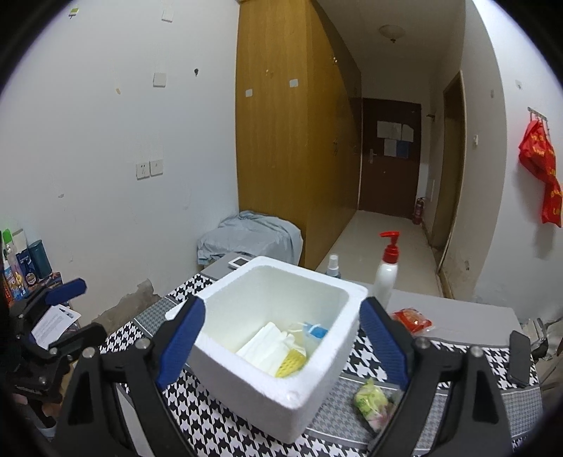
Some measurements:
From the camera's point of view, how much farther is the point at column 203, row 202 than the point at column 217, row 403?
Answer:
Around 44.8 in deeper.
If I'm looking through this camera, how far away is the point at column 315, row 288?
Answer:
That's 10.8 in.
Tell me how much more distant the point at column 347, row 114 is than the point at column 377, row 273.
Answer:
Roughly 70.2 in.
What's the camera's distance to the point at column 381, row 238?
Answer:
102.3 in, roughly.
